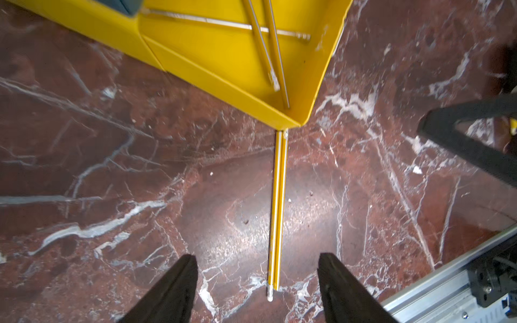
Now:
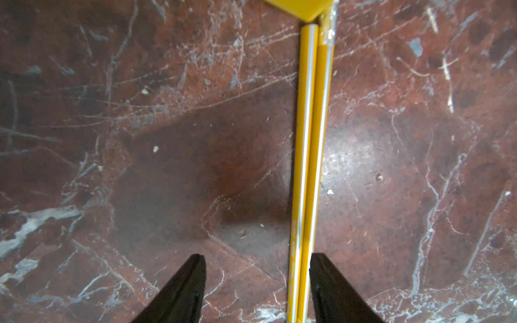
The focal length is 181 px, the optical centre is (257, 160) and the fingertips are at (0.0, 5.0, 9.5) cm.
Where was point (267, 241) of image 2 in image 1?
[258, 227]
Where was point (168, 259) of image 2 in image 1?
[203, 236]
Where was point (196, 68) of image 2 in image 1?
[235, 141]
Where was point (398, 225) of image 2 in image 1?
[324, 221]
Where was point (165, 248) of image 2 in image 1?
[203, 229]
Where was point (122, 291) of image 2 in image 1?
[171, 258]
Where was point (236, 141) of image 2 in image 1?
[247, 172]
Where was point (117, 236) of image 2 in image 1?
[180, 219]
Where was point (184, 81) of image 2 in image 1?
[229, 146]
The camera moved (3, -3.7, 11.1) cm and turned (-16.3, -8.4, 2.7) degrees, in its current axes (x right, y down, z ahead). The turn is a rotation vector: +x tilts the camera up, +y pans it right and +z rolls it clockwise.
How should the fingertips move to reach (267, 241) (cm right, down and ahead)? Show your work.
Match in image 1: (258, 227)
Lens distortion: small
Without the rotation = (258, 227) rotated by (16.3, 8.4, -2.7) degrees = (286, 172)
Shift in y = 172 - 241 = -69 px
Pixels from centre = 172 - 160 = 12 px
Depth = (focal length · move down - pixels from centre · move ahead) / shift = (181 · (-3.7) - 12 · 11.1) / (-69) = (-669.7 - 133.2) / (-69) = -802.9 / (-69) = 11.6 cm
Right of the camera ≈ 0.6 cm
Down from the camera ≈ 4.8 cm
Offset = (right, down, depth) - fingertips = (0.6, 4.8, 11.6) - (0.0, 5.0, 9.5) = (0.6, -0.2, 2.1) cm
Between the fingers? no
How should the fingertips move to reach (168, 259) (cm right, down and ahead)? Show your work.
Match in image 1: (203, 236)
Lens distortion: small
Without the rotation = (203, 236) rotated by (16.3, 8.4, -2.7) degrees = (236, 181)
Shift in y = 181 - 259 = -78 px
Pixels from centre = 181 - 160 = 21 px
Depth = (focal length · move down - pixels from centre · move ahead) / shift = (181 · (-3.7) - 21 · 11.1) / (-78) = (-669.7 - 233.1) / (-78) = -902.8 / (-78) = 11.6 cm
Right of the camera ≈ -5.7 cm
Down from the camera ≈ 5.9 cm
Offset = (right, down, depth) - fingertips = (-5.7, 5.9, 11.6) - (0.0, 5.0, 9.5) = (-5.7, 0.9, 2.1) cm
Between the fingers? no
